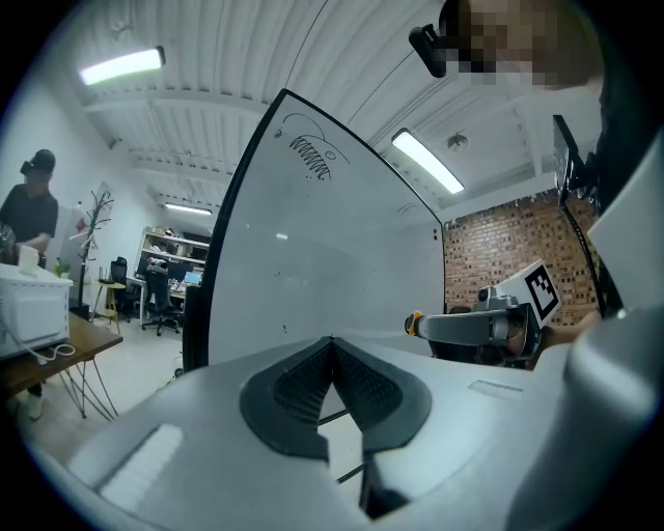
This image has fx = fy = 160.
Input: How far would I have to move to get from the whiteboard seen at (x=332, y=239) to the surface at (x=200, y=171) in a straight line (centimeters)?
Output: 314.3 cm
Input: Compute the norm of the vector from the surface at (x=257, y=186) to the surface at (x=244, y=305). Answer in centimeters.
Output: 22.1 cm
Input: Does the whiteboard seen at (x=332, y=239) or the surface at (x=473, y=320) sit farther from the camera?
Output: the whiteboard seen at (x=332, y=239)
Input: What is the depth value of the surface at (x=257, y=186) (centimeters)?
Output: 26.7 cm
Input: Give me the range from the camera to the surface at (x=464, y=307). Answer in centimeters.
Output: 175.2 cm
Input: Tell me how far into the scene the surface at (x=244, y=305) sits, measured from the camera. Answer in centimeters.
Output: 23.9 cm
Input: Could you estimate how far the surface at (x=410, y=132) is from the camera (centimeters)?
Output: 102.4 cm
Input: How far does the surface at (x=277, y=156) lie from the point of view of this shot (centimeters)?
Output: 29.4 cm
